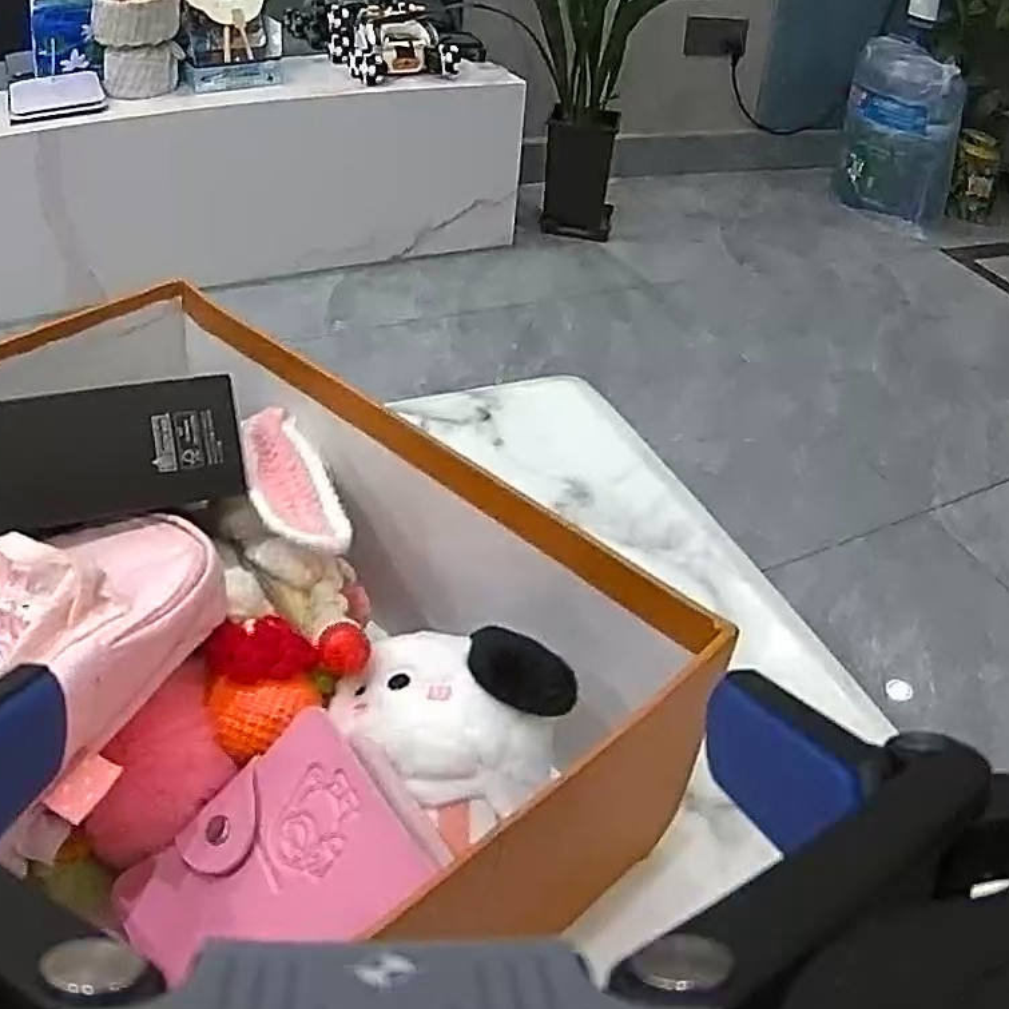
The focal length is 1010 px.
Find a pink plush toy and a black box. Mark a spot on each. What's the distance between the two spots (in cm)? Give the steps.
Pink plush toy: pixel (174, 766), depth ≈ 29.9 cm
Black box: pixel (40, 464), depth ≈ 32.2 cm
Gap in the image plane ≈ 10.6 cm
Depth gap = 32.2 - 29.9 = 2.3 cm
Total distance = sqrt(gap in the image plane^2 + depth gap^2) = sqrt(10.6^2 + 2.3^2) = 10.8 cm
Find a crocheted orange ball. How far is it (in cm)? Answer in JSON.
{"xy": [255, 711], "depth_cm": 31.2}
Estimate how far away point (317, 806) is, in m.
0.278
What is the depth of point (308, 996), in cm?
5.4
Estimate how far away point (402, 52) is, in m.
1.570
